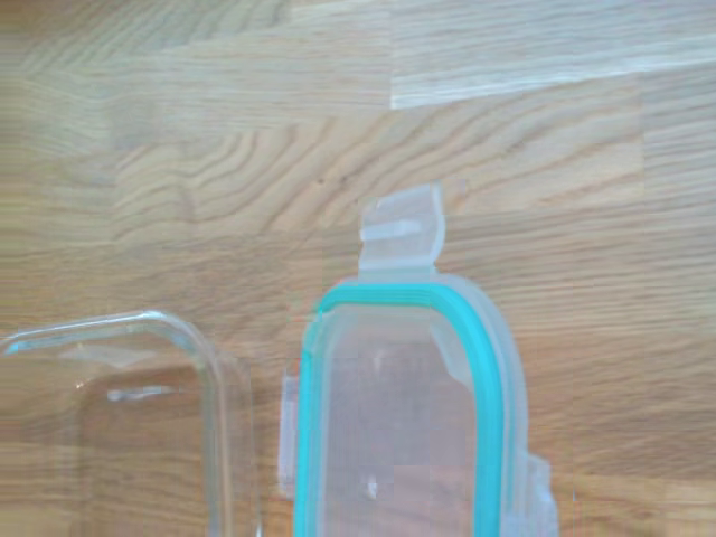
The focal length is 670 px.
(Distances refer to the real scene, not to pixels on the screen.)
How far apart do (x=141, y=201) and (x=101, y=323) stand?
0.208ft

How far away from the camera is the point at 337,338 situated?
0.286m

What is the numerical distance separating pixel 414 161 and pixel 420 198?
17 millimetres

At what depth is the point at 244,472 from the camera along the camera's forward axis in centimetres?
29.4

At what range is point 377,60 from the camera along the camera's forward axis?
300mm

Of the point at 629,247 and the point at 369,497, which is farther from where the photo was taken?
the point at 369,497

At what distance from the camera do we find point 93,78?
36.0cm

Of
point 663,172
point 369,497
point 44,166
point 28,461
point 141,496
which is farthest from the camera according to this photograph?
point 44,166

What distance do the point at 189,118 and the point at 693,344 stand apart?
246 mm

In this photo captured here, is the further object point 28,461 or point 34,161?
point 34,161

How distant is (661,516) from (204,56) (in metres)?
0.284

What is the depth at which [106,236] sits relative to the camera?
341 millimetres

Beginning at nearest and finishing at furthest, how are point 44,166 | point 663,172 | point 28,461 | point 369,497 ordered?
point 663,172 → point 369,497 → point 28,461 → point 44,166

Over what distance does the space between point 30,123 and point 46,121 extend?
1.1 cm

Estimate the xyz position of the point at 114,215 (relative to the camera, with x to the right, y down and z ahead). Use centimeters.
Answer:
(-12.8, -2.9, 34.1)

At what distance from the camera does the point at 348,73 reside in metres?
0.305

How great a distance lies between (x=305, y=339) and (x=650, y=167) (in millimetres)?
155

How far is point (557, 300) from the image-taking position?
25.8 cm

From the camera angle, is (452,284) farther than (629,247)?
Yes

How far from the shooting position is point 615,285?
0.251m

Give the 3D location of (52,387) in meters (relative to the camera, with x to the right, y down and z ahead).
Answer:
(-0.158, 0.057, 0.339)

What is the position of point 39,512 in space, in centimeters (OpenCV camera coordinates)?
(-16.0, 11.7, 33.0)

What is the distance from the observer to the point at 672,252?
0.806 ft
